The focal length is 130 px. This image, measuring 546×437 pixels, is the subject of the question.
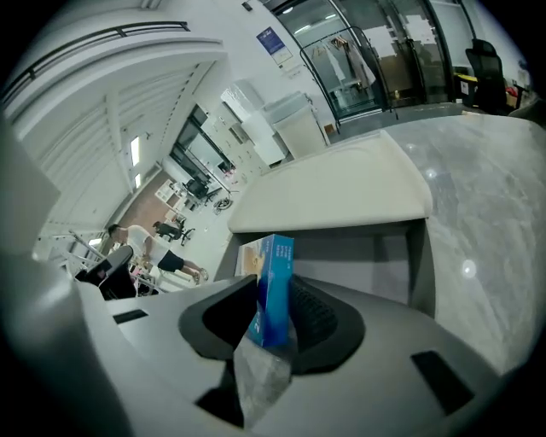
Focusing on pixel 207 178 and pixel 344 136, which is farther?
pixel 207 178

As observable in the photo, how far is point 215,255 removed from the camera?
216.3 centimetres

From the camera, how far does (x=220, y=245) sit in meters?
2.258

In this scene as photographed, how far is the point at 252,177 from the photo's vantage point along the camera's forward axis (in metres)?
3.144

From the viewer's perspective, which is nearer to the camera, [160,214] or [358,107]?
[358,107]

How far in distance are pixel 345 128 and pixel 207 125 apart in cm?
267.9

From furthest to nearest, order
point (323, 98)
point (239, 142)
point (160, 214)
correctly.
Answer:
point (160, 214), point (239, 142), point (323, 98)

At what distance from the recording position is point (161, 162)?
434.2 cm

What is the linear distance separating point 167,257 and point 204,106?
313.2 centimetres

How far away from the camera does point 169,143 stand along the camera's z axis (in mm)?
3535

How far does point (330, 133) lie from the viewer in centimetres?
198.6

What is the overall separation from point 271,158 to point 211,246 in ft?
7.054

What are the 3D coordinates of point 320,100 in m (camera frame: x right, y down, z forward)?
(0.789, -1.901, 1.652)

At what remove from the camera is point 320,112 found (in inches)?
71.40

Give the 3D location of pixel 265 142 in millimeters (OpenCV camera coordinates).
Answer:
(-129, -1315, 2183)

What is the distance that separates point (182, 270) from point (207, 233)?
1252mm

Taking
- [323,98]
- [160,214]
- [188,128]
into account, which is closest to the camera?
[323,98]

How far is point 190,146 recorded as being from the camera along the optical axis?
3.666m

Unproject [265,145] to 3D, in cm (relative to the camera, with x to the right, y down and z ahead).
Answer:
(-13.1, -128.8, 222.9)

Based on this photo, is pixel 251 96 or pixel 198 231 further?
pixel 198 231

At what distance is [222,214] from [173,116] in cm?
306.3

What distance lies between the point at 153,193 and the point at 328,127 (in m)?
6.482

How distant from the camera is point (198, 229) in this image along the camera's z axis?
11.295 feet
